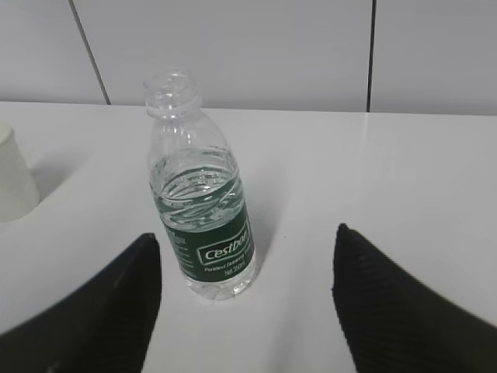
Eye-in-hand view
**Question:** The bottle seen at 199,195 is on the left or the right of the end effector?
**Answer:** left

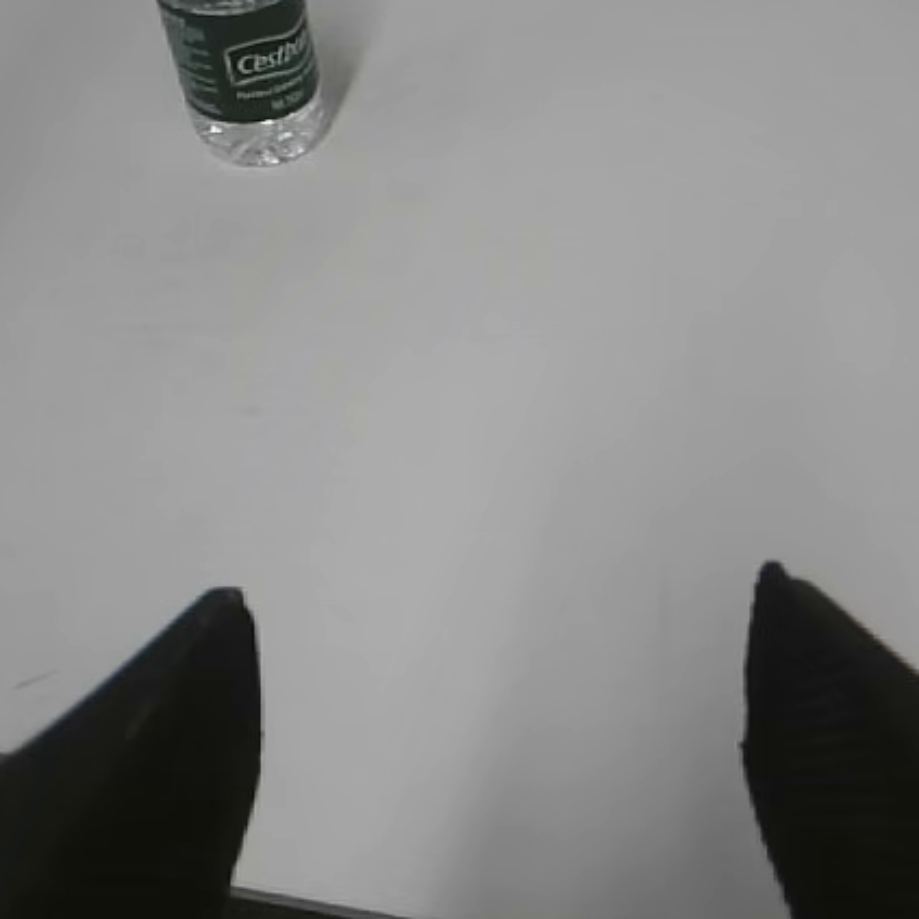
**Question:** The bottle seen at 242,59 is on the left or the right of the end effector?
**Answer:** left

